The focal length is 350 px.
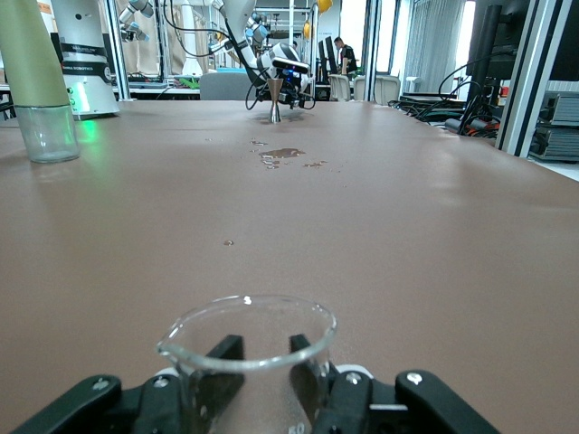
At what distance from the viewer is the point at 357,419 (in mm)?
94

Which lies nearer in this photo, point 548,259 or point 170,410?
point 170,410

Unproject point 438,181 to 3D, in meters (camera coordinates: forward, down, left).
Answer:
(0.489, -0.052, -0.206)

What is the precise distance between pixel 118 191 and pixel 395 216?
13.08 inches

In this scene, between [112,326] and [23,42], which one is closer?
[112,326]

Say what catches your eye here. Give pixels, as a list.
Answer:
- little glass beaker (249, 348)

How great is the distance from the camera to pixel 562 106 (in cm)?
62.5

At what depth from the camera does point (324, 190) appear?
44.5cm

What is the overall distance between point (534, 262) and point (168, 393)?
295 millimetres

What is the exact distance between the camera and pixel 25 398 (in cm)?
16.1

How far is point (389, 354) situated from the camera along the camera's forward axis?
18.9cm

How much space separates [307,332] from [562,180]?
0.508m

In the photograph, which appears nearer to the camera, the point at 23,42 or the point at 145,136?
the point at 23,42

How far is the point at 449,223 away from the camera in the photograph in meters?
0.352

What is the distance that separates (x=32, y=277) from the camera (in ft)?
0.830

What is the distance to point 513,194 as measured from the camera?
17.20 inches

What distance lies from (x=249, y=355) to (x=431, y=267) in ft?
0.582

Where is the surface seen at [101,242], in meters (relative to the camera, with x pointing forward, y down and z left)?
(0.304, 0.021, 0.166)
